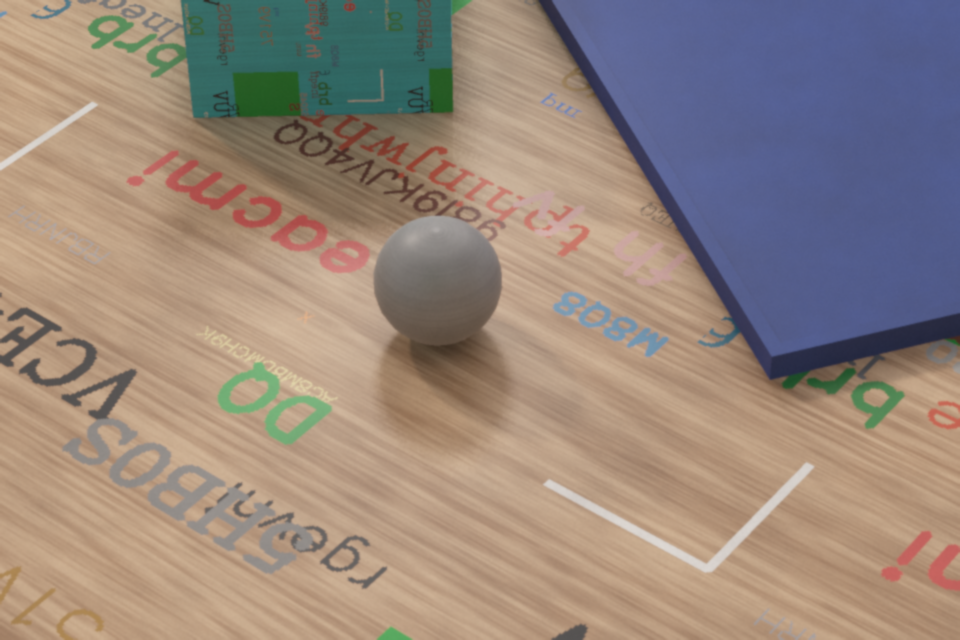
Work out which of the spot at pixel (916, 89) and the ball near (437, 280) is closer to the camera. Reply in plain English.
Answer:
The ball near (437, 280) is the nearer one.
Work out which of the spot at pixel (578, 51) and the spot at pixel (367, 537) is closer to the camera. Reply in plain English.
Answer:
The spot at pixel (367, 537) is the nearer one.
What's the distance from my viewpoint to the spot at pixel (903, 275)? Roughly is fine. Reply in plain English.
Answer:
That's 875 millimeters.
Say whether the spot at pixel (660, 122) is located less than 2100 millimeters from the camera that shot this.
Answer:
yep
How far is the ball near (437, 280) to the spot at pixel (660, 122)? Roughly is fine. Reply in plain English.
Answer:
It comes to 153 millimeters.
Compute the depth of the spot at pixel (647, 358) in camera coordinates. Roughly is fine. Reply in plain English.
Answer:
849 millimeters or so.
